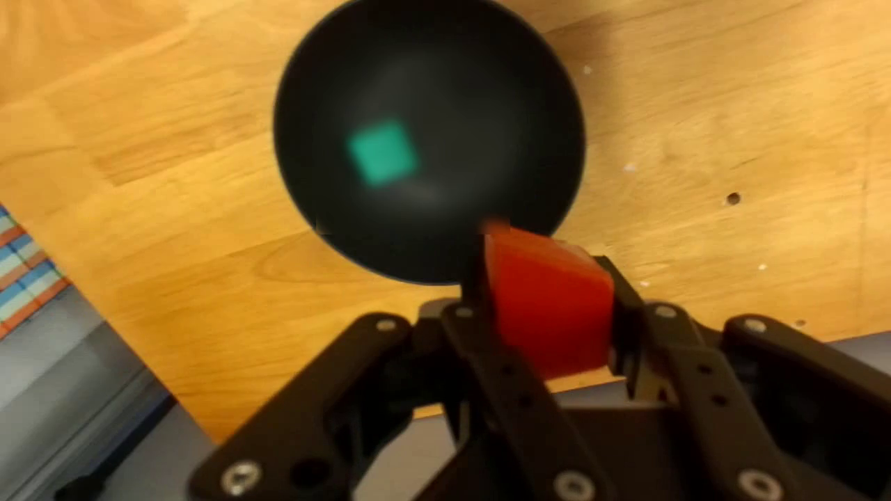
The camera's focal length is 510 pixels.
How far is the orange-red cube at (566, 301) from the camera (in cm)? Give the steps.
Actual size ≈ 3.3 cm
Opposite edges: (492, 301), (613, 301)
Size in the image = 613 - 492 = 121 px
Depth = focal length · actual size / size in the image = 510 · 3.3 / 121 = 13.9 cm
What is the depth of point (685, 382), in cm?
9.3
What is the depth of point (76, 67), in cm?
33.8
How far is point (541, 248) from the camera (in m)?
0.145
